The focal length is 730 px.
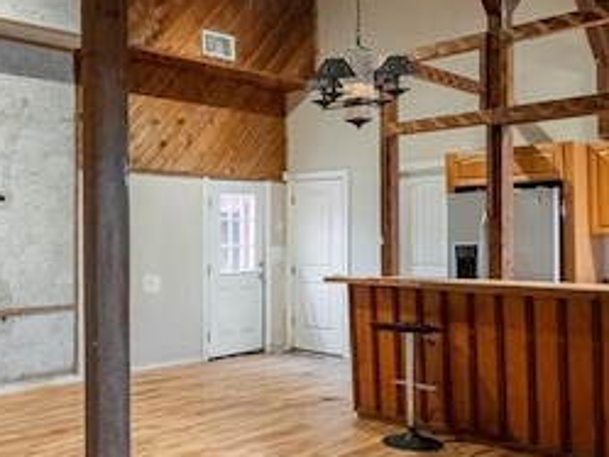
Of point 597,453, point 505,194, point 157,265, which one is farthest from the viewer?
point 157,265

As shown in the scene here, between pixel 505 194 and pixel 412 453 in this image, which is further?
pixel 505 194

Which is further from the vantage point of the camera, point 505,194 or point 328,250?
point 328,250

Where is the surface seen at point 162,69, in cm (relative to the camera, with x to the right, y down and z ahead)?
(-143, -157, 713)

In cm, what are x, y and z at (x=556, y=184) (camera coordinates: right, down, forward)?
(202, -36, 655)

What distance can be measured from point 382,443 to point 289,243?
4.00 m

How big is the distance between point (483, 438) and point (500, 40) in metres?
2.80

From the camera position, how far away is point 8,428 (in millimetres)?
4706

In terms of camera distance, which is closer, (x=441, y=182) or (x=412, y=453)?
(x=412, y=453)

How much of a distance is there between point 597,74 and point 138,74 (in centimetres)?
406

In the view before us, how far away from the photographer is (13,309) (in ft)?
18.9

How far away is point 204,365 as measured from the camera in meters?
7.35

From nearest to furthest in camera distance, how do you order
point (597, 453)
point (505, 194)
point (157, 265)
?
point (597, 453), point (505, 194), point (157, 265)

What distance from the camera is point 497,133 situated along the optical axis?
18.6 feet

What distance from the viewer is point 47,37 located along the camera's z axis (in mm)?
5816

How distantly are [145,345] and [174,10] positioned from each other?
10.5ft

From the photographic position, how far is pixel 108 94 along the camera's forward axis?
2558 millimetres

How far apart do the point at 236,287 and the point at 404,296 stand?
3.14 m

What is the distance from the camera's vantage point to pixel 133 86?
6.89m

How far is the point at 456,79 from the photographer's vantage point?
628cm

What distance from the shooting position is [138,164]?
6.89 m

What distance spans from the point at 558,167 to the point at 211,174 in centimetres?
324

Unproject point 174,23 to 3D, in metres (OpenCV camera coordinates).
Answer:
(-1.24, -1.92, 6.78)
